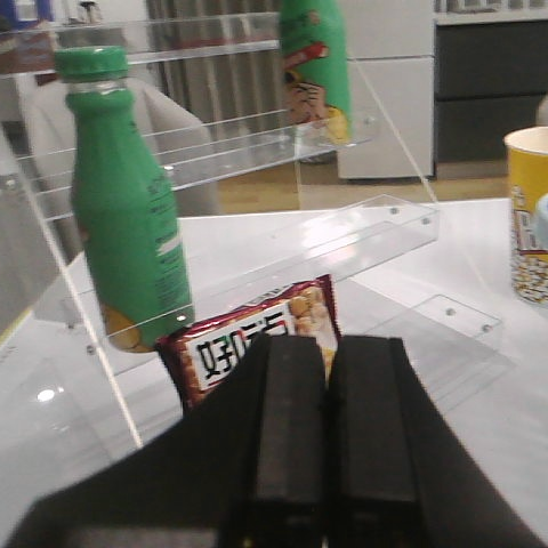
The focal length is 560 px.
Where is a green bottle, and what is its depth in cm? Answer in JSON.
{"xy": [125, 204], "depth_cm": 35.7}
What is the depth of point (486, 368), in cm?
53.3
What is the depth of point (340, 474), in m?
0.073
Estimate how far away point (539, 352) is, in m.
0.551
